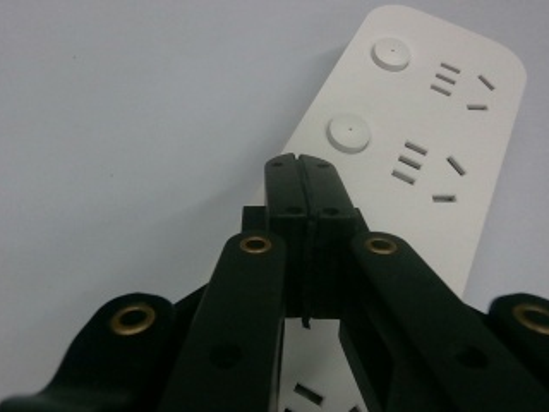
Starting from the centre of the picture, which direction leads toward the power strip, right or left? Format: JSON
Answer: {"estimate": "right"}
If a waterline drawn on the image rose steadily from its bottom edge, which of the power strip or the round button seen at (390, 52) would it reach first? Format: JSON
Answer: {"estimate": "the power strip"}
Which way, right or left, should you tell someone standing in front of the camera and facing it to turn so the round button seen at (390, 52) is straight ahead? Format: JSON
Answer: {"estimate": "left"}
